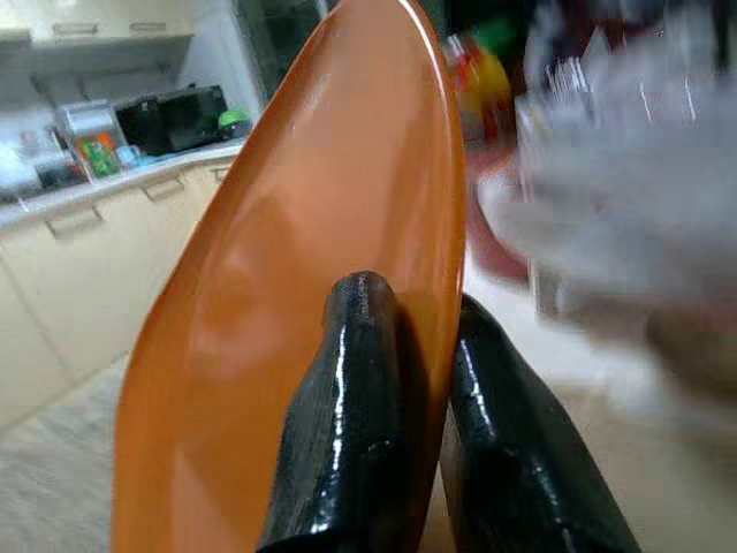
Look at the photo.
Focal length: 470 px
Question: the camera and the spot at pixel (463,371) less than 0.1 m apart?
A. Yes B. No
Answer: A. Yes

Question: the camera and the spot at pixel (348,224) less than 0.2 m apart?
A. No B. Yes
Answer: B. Yes

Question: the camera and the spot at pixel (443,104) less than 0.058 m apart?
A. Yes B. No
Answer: B. No

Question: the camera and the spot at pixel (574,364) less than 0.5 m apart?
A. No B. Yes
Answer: B. Yes

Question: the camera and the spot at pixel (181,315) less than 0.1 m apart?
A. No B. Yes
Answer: A. No

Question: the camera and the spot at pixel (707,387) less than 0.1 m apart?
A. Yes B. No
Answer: B. No

